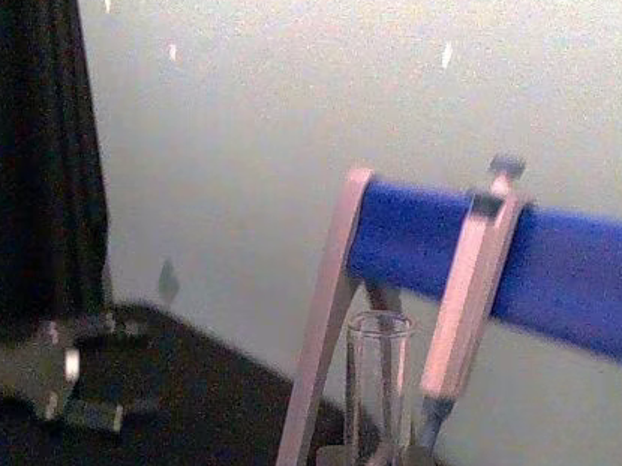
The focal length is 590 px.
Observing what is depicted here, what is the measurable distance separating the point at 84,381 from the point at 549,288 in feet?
1.89

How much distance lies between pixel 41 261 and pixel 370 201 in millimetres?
796

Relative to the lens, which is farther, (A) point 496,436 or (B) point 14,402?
(A) point 496,436

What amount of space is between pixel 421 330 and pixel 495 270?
23.3 cm

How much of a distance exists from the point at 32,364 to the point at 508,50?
0.41 meters

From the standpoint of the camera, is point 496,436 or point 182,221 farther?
point 182,221

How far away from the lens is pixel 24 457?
54.5 centimetres

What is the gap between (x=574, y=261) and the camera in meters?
0.30

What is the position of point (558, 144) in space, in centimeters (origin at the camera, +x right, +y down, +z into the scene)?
(17.8, -6.4, 42.0)

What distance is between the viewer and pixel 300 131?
63.0 centimetres

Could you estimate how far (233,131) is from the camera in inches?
28.42

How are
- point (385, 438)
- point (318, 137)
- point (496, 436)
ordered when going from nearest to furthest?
point (385, 438) < point (496, 436) < point (318, 137)

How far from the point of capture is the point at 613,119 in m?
0.39

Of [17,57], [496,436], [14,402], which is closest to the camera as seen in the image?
[14,402]

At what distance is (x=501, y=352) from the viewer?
47.6 cm

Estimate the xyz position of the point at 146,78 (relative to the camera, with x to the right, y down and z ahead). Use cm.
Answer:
(-23.0, -21.5, 85.9)

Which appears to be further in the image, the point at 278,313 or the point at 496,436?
the point at 278,313

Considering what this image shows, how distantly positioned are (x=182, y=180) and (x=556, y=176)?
0.54m

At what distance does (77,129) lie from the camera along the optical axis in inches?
39.16

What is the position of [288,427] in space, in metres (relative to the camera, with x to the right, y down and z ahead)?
(-0.017, 0.147, 0.438)

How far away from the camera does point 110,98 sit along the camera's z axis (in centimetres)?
95.5

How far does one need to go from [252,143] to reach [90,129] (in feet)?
1.41

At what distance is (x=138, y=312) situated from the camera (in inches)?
36.10
